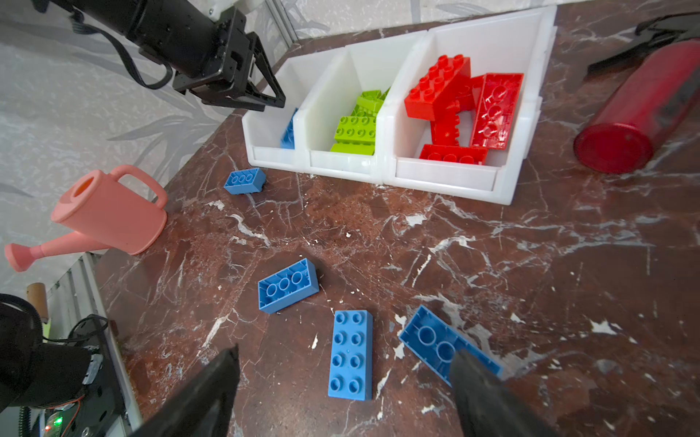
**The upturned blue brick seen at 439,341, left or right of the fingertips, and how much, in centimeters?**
7.7cm right

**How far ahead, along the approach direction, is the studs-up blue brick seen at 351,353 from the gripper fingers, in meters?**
Approx. 0.077m

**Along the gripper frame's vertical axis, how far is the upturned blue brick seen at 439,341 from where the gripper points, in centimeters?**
7.4cm down

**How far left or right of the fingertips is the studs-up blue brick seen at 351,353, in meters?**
0.011m right

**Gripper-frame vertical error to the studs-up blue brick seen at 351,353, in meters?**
0.101m down

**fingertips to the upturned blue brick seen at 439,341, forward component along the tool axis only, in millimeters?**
Approx. 67mm

